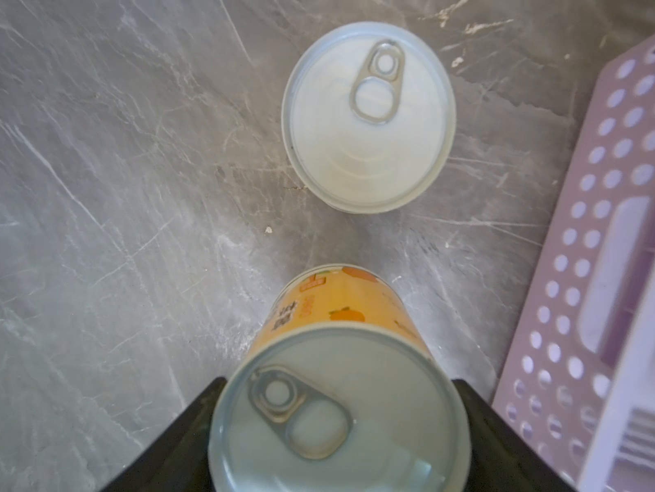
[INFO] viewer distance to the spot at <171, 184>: 7.4 inches.
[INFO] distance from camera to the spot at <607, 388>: 4.5 inches.
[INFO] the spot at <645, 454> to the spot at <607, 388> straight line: 6.0 inches.
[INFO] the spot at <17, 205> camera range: 7.6 inches.
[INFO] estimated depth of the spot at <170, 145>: 7.2 inches.
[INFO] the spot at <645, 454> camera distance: 7.5 inches.
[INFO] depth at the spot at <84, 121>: 7.3 inches.
